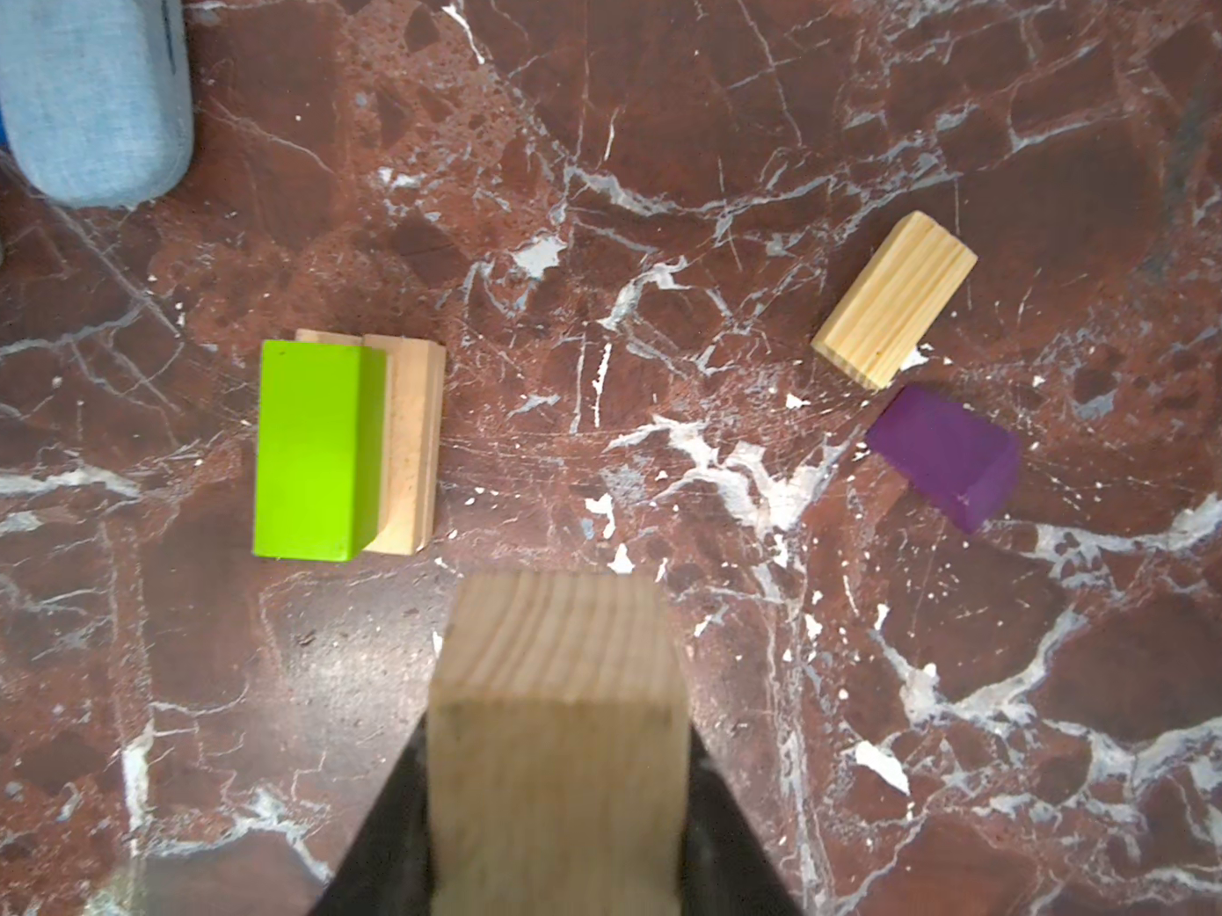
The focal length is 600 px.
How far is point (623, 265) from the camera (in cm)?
24.6
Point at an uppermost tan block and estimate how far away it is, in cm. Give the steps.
Pixel: (923, 262)
Opposite edges: (844, 371), (945, 230)
Span in pixels = sqrt((945 - 844)**2 + (371 - 230)**2) = 173 px
Physical span ~ 6.4 cm
Depth = focal length * physical span / span in pixels = 600 * 6.4 / 173 = 22.2 cm
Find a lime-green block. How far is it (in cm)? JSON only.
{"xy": [319, 382], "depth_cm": 17.6}
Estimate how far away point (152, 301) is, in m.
0.251
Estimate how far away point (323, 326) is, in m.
0.249
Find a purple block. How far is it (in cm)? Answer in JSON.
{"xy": [947, 448], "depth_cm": 22.5}
